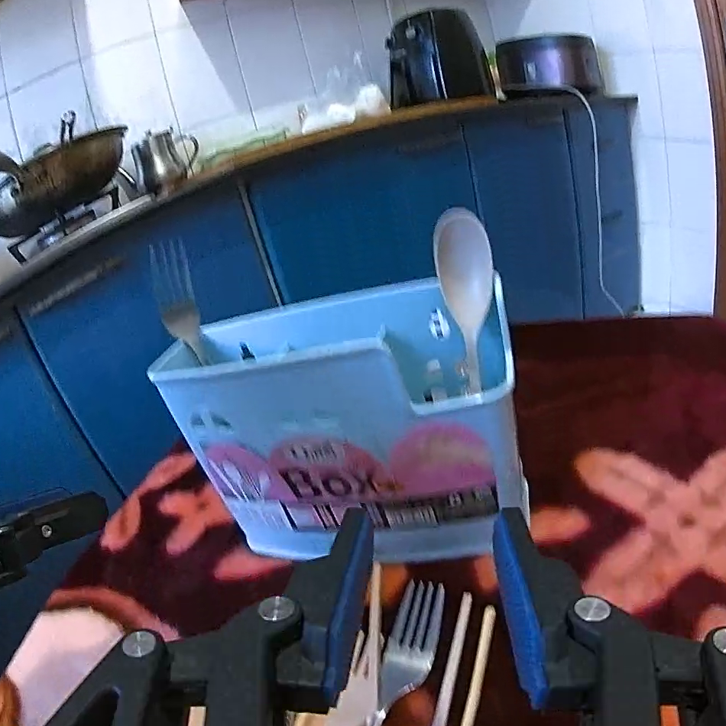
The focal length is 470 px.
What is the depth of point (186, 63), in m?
0.81
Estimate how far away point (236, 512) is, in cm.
27.4
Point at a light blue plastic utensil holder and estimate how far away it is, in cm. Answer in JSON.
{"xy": [353, 439], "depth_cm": 21.7}
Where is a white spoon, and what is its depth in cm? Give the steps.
Location: (465, 286)
Edges: (445, 304), (493, 294)
Apparent span = sqrt((493 - 445)^2 + (304 - 294)^2) = 49 px
True span ≈ 2.5 cm
Distance = focal length * true span / apparent span = 470 * 2.5 / 49 = 24.0 cm
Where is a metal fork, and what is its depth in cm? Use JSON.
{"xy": [177, 312], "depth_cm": 25.2}
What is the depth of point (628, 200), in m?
1.32
